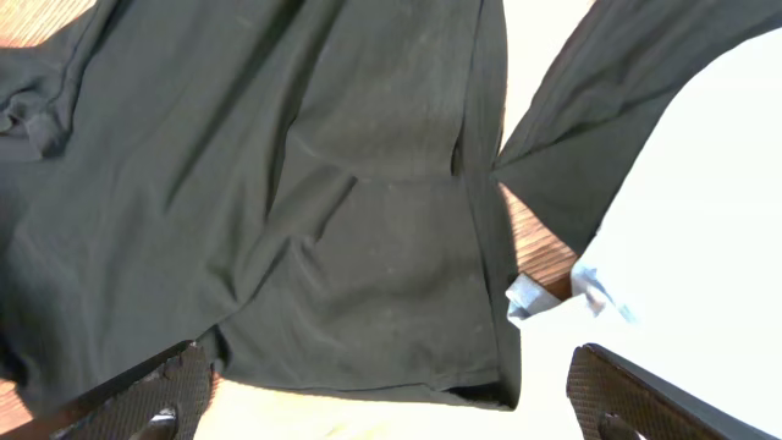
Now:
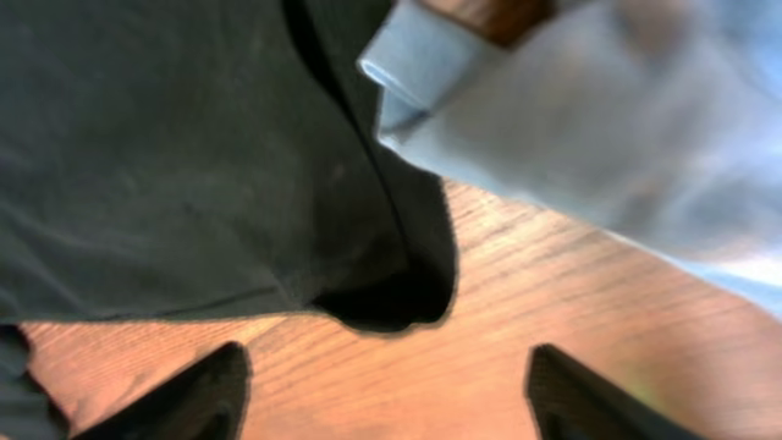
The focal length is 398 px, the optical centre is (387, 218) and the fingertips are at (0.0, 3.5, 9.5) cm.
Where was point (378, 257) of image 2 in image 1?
[485, 371]
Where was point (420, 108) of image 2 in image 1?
[527, 311]
